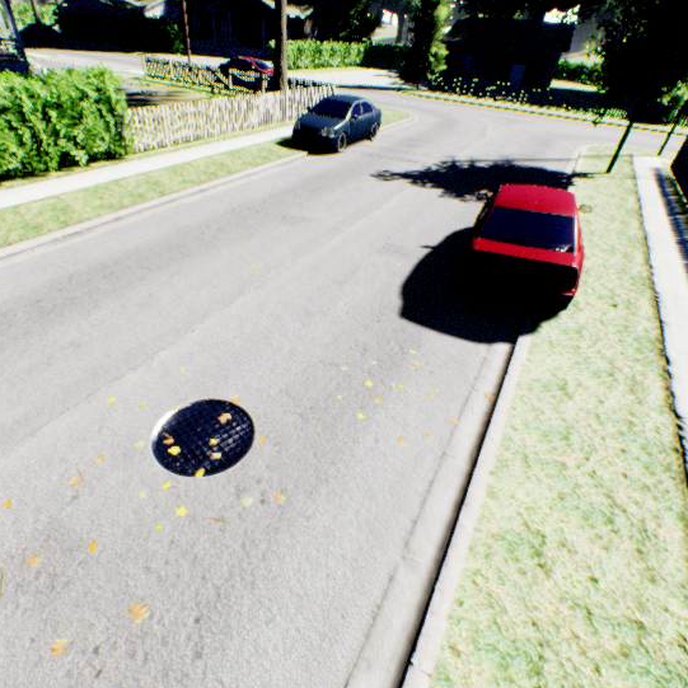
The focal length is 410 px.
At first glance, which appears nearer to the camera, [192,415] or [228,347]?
[192,415]

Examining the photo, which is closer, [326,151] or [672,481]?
[672,481]

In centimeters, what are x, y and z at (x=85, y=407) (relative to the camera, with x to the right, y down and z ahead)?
(-311, 77, 471)

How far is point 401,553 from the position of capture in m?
3.79

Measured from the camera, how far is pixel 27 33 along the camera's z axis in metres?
46.6

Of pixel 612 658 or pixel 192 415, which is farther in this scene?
pixel 192 415

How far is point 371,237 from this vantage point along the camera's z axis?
382 inches

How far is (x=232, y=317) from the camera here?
21.4 ft

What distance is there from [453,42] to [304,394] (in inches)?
1958

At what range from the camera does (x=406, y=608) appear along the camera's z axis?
3424 millimetres

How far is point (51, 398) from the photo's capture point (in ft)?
15.6

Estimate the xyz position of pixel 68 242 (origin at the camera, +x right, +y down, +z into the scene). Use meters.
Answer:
(-5.63, -2.06, 8.04)

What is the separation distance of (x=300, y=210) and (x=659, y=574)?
9.69 meters

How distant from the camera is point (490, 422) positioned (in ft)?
16.8

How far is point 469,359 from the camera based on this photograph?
249 inches

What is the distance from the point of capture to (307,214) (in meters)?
10.5

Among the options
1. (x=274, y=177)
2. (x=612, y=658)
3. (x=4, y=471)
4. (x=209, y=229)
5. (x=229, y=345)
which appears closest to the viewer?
(x=612, y=658)

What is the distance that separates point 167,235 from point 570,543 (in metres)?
8.76

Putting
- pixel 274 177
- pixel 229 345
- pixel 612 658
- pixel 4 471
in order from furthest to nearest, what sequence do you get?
pixel 274 177 → pixel 229 345 → pixel 4 471 → pixel 612 658

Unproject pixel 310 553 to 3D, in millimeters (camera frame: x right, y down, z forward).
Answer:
(-311, 1936, 3679)

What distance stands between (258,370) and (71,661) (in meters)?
3.47

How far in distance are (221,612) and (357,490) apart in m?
1.68

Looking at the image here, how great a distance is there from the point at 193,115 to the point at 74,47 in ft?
149
